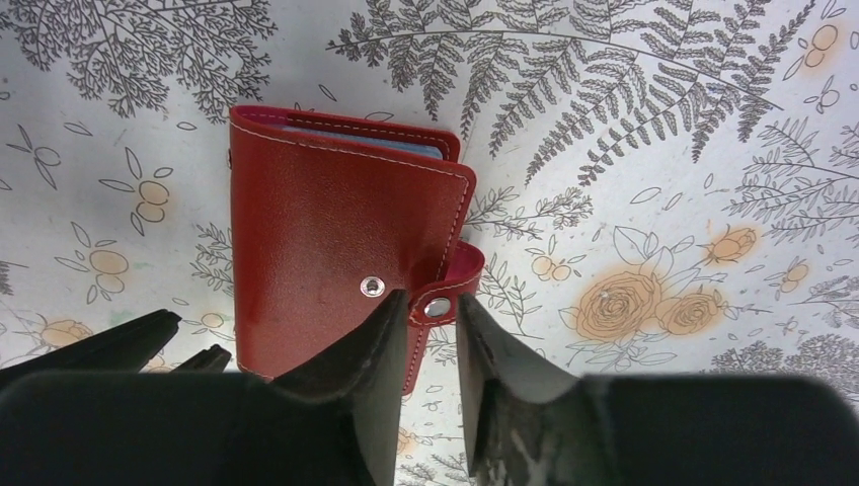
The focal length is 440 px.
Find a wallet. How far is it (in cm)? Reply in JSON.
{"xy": [353, 186], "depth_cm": 13.7}
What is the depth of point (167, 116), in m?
0.138
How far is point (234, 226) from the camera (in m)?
0.148
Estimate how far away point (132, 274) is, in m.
0.166
